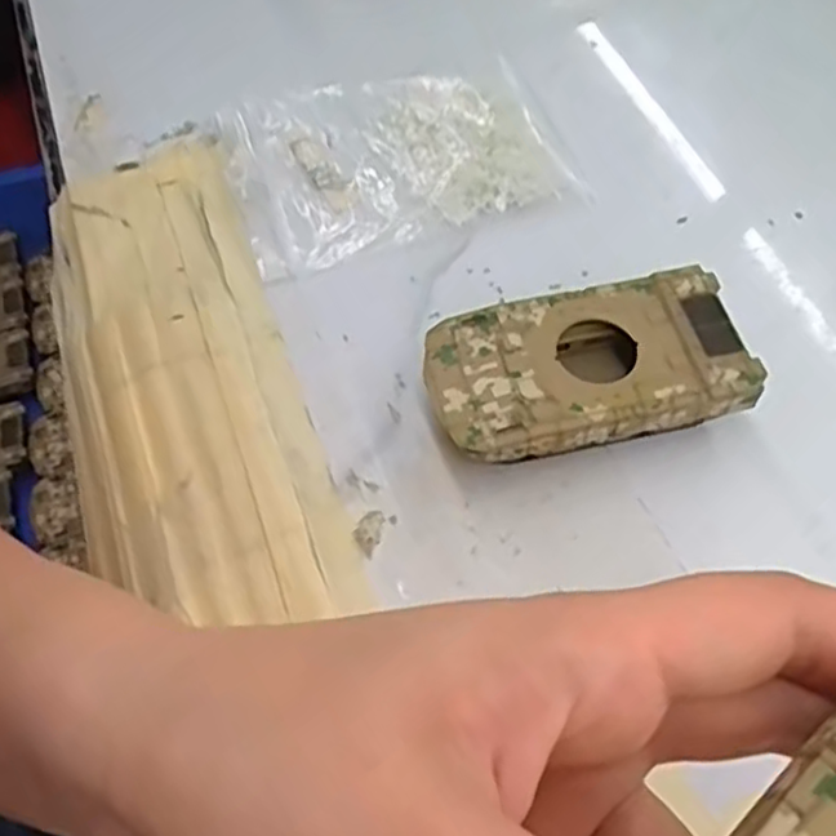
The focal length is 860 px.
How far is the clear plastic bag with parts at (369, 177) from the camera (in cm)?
33.3
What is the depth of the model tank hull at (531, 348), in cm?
27.2
